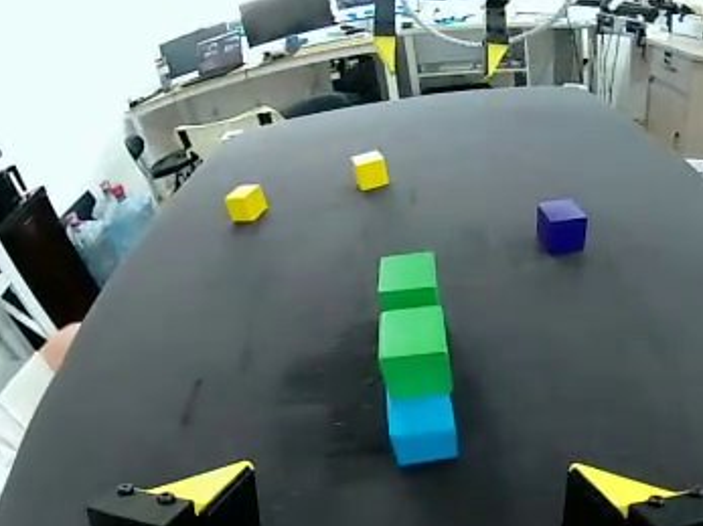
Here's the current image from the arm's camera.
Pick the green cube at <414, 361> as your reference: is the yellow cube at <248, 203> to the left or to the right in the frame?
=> Left
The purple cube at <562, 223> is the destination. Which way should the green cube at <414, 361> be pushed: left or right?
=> Right
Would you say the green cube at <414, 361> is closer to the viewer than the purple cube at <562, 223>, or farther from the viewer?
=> Closer
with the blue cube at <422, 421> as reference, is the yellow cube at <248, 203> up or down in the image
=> Up
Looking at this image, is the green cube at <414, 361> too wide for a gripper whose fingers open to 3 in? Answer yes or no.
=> No
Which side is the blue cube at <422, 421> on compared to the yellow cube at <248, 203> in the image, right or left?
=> Right
